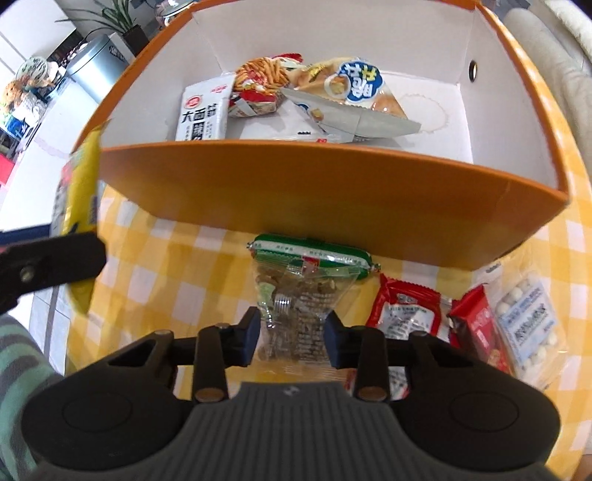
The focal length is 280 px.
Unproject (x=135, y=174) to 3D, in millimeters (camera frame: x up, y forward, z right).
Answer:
(48, 153, -101)

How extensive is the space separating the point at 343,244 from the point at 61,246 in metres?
0.161

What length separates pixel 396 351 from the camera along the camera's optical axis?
0.086 m

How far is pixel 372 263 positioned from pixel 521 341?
0.399ft

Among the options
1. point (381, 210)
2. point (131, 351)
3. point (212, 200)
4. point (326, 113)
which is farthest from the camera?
point (326, 113)

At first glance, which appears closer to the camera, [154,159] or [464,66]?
[154,159]

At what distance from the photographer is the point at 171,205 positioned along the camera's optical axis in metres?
0.195

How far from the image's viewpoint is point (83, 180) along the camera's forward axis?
8.2cm

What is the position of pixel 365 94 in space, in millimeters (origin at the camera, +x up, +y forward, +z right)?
(116, 179, 55)

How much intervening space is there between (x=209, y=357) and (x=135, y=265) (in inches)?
8.04

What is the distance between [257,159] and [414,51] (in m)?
0.232

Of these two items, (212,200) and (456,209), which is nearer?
(456,209)

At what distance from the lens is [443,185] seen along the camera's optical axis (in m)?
0.092

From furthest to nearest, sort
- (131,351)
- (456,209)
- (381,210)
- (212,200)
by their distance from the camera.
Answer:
(212,200), (381,210), (456,209), (131,351)

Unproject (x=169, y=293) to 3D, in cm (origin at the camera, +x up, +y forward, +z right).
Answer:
(-3.8, 21.8, -10.5)

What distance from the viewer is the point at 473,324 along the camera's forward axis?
13.2 cm

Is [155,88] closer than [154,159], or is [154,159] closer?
[154,159]

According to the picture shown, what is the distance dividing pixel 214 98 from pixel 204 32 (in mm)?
115

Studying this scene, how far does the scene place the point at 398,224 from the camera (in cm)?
13.4

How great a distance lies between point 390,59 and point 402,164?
0.226m

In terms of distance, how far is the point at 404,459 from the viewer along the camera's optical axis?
0.117 feet

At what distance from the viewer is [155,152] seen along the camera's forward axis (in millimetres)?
121

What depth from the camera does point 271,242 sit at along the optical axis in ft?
0.627
